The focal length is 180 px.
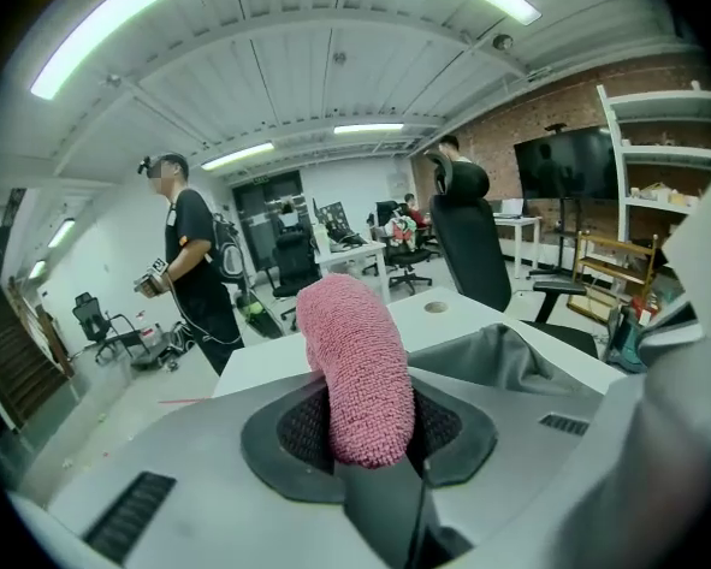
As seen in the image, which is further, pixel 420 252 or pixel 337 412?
pixel 420 252

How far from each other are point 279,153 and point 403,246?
3.245m

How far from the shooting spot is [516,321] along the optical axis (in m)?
0.282

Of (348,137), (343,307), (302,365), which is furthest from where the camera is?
(348,137)

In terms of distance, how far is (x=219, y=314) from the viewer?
32.63 inches

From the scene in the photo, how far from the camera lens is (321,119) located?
2.421 meters

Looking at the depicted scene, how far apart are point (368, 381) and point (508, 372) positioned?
18.0 centimetres

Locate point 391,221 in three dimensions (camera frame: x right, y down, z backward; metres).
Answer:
(0.448, -0.783, -2.172)

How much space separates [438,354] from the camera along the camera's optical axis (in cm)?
16.5

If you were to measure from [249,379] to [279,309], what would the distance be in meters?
2.497

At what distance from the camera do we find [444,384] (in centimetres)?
6.9

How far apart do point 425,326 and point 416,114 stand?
4.192 meters

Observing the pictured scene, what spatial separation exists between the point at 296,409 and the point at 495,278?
2.385 ft

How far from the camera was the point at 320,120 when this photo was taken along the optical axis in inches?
95.54

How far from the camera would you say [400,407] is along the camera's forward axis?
6.3 centimetres

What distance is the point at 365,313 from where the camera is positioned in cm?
8.4

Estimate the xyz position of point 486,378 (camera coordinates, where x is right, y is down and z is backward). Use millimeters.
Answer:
(131, 96, -148)

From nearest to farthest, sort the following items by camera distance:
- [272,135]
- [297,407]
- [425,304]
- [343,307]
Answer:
[297,407] → [343,307] → [425,304] → [272,135]

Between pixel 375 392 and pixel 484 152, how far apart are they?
3.831m

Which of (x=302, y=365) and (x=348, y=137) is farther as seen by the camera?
(x=348, y=137)

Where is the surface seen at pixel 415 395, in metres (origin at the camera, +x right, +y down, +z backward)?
(0.026, 0.049, -0.071)

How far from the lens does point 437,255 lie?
11.827 ft
